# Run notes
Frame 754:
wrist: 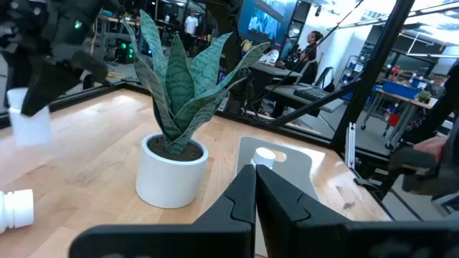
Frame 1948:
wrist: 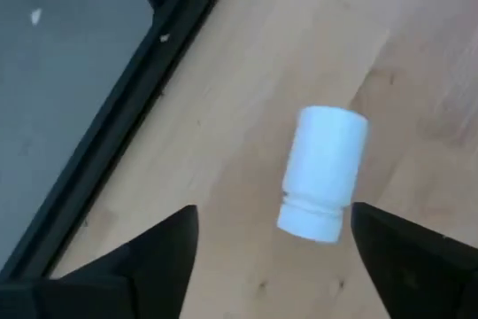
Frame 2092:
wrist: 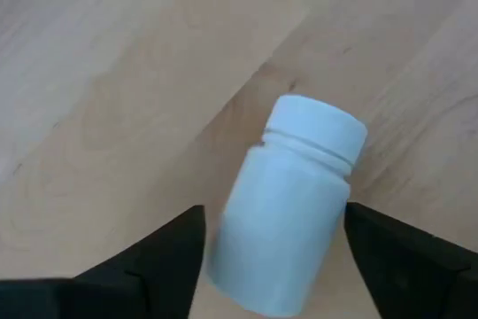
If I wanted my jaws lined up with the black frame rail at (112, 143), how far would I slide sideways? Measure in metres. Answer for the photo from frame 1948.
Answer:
Left 0.093 m.
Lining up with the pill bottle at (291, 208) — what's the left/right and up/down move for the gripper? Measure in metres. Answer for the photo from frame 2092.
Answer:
Right 0.004 m and up 0.011 m.
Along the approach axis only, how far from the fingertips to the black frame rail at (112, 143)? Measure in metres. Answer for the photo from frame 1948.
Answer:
0.073 m.
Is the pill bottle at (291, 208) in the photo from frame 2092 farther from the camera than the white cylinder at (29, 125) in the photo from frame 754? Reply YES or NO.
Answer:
NO.
